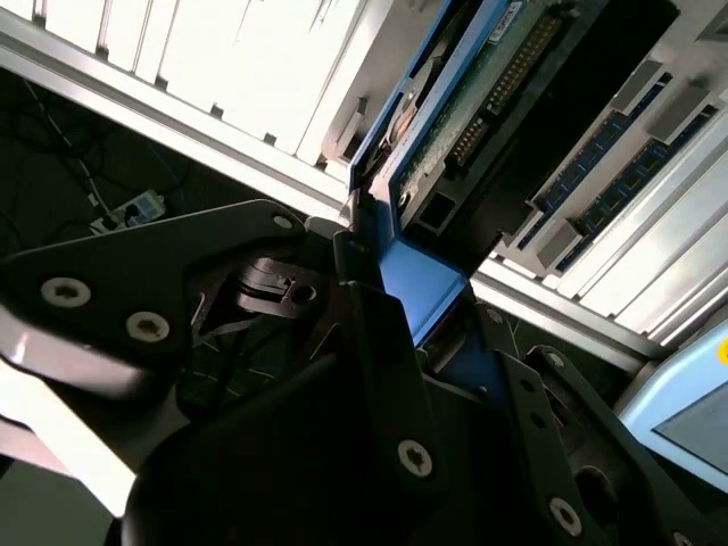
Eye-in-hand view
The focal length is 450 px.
Given 0.5 m, is point column 97, row 123 nearer the camera than that? Yes or no?
Answer:
No
What's the depth of point column 121, row 32 in this frame (m)?
Answer:
In this image, the depth of point column 121, row 32 is roughly 0.285 m.
Tell me how far into the scene point column 369, row 283 sits, measured from the camera. Report lengths in m.
Answer:
Seen from the camera, point column 369, row 283 lies at a depth of 0.104 m.
Is it point column 248, row 67 or point column 520, row 32 that's closer to the camera?
Answer:
Of the two, point column 248, row 67 and point column 520, row 32, the one nearest the camera is point column 520, row 32.
how far apart point column 97, row 123 and point column 121, row 32
Report lengths in m.
Answer:
The real-world distance between point column 97, row 123 and point column 121, row 32 is approximately 1.027 m.
